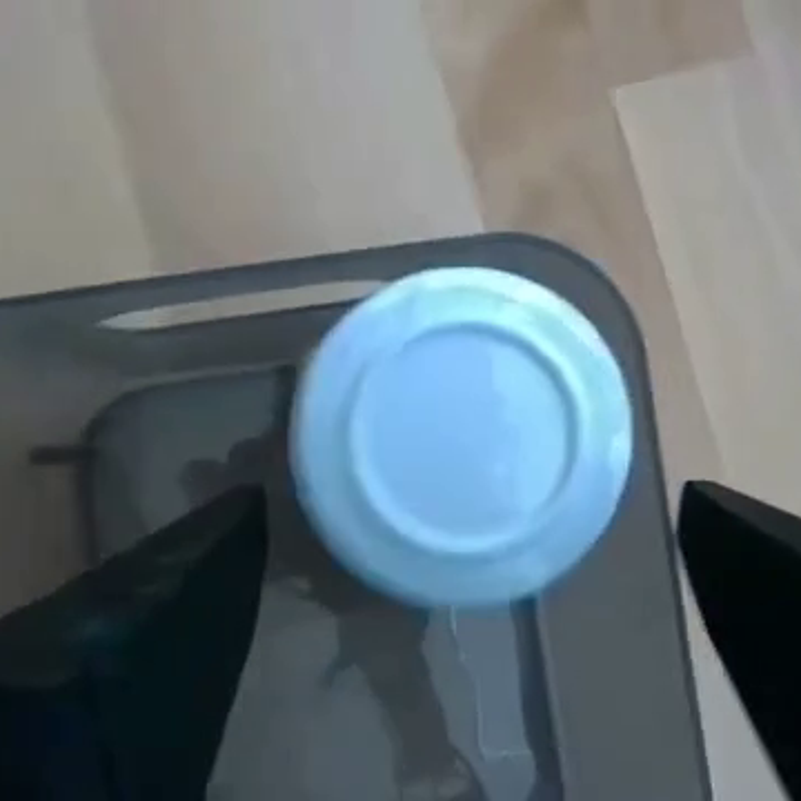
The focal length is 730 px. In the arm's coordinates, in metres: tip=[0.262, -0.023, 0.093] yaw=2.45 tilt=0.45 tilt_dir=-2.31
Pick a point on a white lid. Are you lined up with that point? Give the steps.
White lid: at (459, 434)
Where the gripper would land: (472, 524)
Error right in the image ~ -0.004 m
Error up in the image ~ 0.012 m
Image right, in the arm's axes = (cos(yaw), sin(yaw)) = (cos(2.45), sin(2.45)) = (-0.770, 0.638)
Image up, in the arm's axes = (-sin(yaw), cos(yaw)) = (-0.638, -0.770)
Move = error right * image right + error up * image up = -0.004 * (-0.770, 0.638) + 0.012 * (-0.638, -0.770) = (-0.005, -0.012) m
Target = tip + move = (0.262, -0.023) + (-0.005, -0.012) = (0.257, -0.035) m
Distance to move = sqrt((-0.005)**2 + (-0.012)**2) = 0.013 m
Lined up (within 0.02 m)? 0.013 < 0.02, so yes
